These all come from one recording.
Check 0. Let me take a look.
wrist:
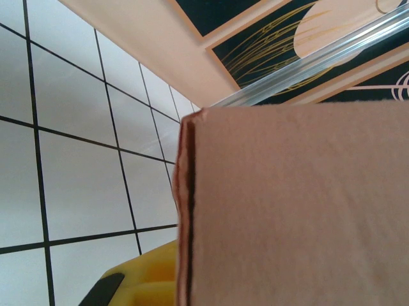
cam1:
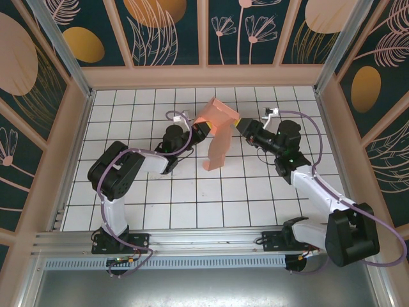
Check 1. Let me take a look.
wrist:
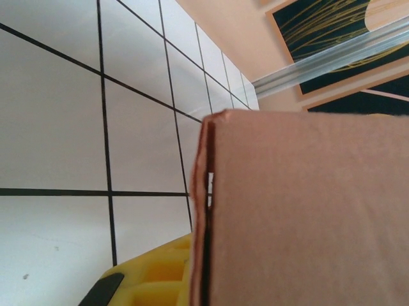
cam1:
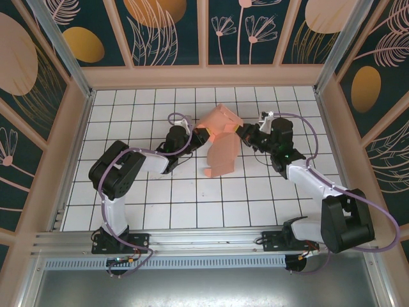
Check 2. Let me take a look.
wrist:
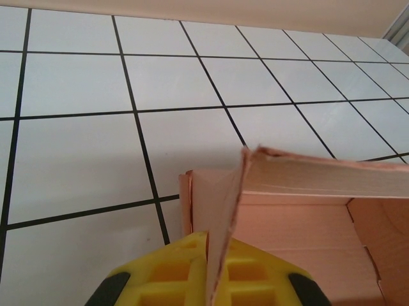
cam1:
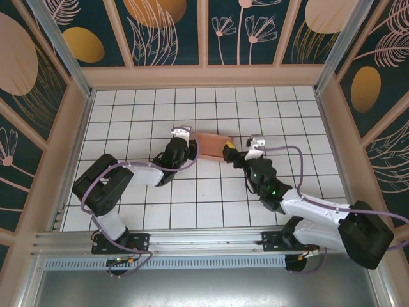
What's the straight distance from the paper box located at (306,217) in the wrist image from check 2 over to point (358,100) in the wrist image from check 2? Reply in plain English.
As the crow flies, the paper box located at (306,217) in the wrist image from check 2 to point (358,100) in the wrist image from check 2 is 24.8 cm.
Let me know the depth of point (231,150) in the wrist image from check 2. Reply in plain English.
The estimated depth of point (231,150) in the wrist image from check 2 from the camera is 24.8 cm.
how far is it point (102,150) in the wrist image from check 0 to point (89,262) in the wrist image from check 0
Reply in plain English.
Point (89,262) in the wrist image from check 0 lies at a distance from point (102,150) in the wrist image from check 0 of about 11.8 cm.
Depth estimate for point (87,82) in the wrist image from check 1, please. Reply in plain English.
The depth of point (87,82) in the wrist image from check 1 is 19.4 cm.
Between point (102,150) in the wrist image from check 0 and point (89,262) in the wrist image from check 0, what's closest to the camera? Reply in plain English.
Of point (102,150) in the wrist image from check 0 and point (89,262) in the wrist image from check 0, the shallower in depth is point (89,262) in the wrist image from check 0.
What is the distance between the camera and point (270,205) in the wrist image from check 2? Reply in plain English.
Relative to the camera, point (270,205) in the wrist image from check 2 sits at a depth of 21.2 cm.
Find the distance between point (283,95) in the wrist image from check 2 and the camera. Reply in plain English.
The distance between the camera and point (283,95) in the wrist image from check 2 comes out to 33.2 cm.
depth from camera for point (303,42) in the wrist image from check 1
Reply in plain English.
From where the picture was taken, point (303,42) in the wrist image from check 1 is about 58.7 cm away.
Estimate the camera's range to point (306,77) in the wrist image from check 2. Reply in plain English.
Judging by eye, point (306,77) in the wrist image from check 2 is 37.5 cm from the camera.
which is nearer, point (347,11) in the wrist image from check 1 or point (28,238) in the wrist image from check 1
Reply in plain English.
Looking at point (347,11) in the wrist image from check 1 and point (28,238) in the wrist image from check 1, the camera sits closer to point (28,238) in the wrist image from check 1.
